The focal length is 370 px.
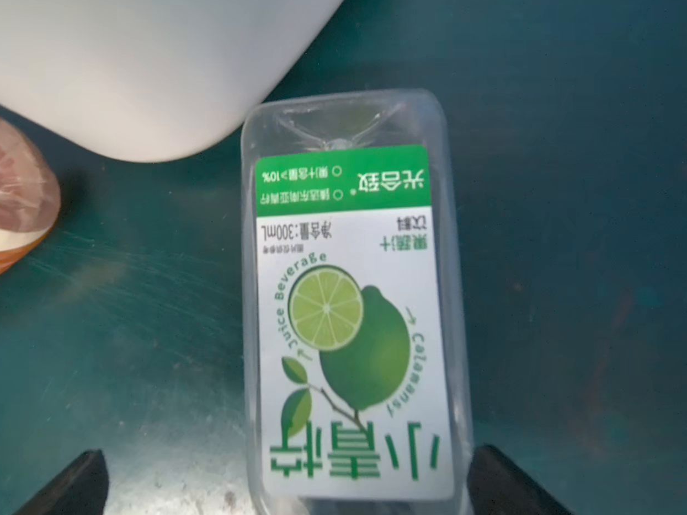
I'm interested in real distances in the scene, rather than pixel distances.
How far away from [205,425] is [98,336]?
0.059 metres

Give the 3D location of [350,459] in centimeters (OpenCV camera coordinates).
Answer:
(0.1, 5.3, 10.6)

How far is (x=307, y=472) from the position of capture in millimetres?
104

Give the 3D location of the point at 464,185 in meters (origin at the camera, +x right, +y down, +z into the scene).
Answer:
(0.046, -0.027, 0.160)

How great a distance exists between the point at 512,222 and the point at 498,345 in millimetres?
45

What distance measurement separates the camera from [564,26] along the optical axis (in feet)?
0.555

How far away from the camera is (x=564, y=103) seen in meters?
0.166

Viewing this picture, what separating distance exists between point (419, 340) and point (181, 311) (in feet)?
0.316

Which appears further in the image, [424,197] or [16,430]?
[16,430]

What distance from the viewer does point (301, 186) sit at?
11.3 cm

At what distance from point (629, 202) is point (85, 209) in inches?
8.77

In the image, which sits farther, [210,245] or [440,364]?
[210,245]

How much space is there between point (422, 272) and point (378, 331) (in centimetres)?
2.0

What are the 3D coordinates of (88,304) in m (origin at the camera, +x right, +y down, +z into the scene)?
(-0.112, 0.019, 0.145)

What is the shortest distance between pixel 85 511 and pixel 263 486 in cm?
4.5

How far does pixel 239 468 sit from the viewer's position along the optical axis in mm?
143

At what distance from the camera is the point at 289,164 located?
114 mm

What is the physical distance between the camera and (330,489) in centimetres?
10.5

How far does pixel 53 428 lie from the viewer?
0.457ft

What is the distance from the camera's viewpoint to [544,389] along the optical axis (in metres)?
0.154
